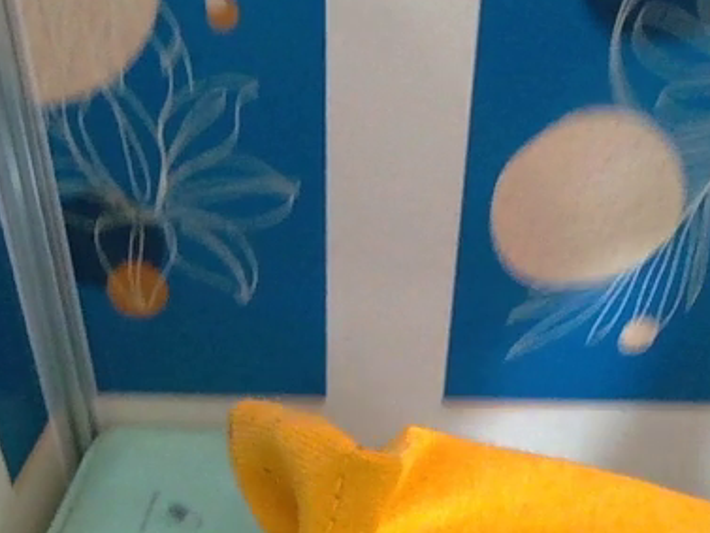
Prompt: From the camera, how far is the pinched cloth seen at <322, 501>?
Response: 78 millimeters

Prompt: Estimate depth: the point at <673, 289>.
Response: 725 millimeters

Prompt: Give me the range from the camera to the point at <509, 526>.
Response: 136 millimeters

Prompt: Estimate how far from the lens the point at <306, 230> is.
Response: 696 millimeters

